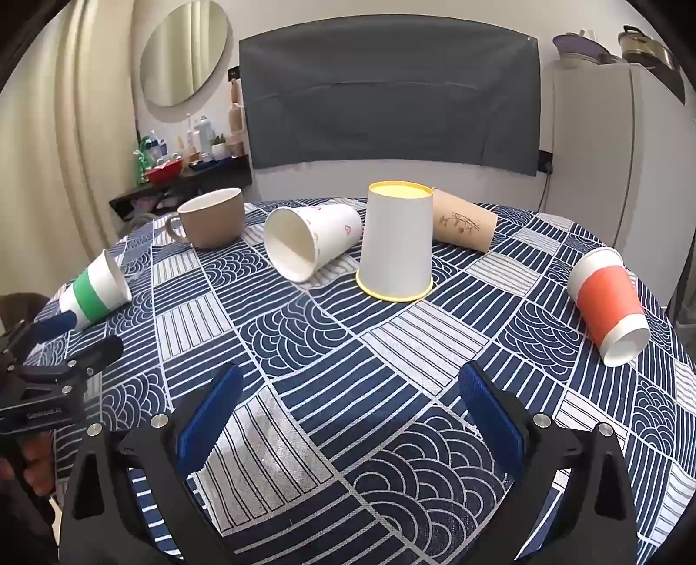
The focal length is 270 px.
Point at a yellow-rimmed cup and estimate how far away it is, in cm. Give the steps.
Pixel: (395, 271)
Edges: (363, 241), (432, 241)
Apparent size = 432 - 363 = 69 px
True size ≈ 6.0 cm
Distance = focal length · true size / apparent size = 270 · 6.0 / 69 = 23.5 cm
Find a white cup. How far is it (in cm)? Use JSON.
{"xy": [291, 256], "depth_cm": 27.7}
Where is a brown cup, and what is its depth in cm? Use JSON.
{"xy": [211, 218], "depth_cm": 31.4}
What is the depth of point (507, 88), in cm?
63.2
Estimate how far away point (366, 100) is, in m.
0.781
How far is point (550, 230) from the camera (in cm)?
36.6
